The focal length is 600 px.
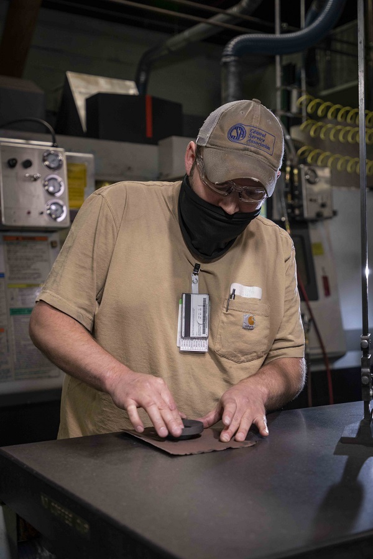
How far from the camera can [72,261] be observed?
1215mm

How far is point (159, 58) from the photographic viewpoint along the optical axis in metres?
5.28

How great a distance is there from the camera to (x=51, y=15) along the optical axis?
540 cm

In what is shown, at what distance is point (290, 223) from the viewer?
11.4 feet

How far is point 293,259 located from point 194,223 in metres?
0.31

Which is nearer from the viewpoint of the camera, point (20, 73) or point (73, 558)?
point (73, 558)

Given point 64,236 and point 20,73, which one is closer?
point 64,236

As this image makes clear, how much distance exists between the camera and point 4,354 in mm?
2559

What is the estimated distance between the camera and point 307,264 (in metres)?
3.44

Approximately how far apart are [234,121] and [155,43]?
17.5 ft

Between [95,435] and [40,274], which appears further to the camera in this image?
[40,274]

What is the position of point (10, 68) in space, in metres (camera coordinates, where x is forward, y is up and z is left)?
(3.79, 1.34, 1.12)

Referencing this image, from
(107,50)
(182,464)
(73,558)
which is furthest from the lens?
(107,50)

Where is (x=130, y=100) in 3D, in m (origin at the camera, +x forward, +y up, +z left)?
(3.28, 0.98, 0.31)

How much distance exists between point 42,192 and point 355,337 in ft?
6.85

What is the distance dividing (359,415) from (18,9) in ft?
11.4

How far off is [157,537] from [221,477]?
217mm

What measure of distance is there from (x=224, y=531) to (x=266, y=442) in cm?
39

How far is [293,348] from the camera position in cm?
137

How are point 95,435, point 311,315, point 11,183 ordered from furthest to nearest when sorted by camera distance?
1. point 311,315
2. point 11,183
3. point 95,435

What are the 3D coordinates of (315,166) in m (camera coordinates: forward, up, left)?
(3.50, 0.66, -0.75)

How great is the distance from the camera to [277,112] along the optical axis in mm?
3496

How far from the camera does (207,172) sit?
117 centimetres
